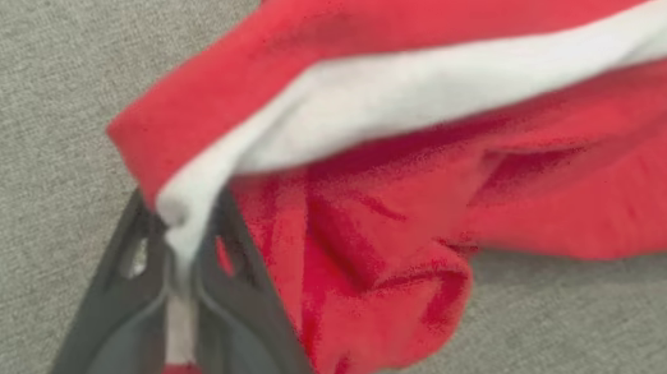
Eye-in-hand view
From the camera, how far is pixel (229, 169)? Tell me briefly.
9.2 cm, roughly.

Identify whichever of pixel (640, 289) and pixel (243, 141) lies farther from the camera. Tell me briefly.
It would be pixel (640, 289).

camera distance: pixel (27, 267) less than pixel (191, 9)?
yes

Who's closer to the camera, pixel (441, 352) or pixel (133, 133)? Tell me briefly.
Closer: pixel (133, 133)

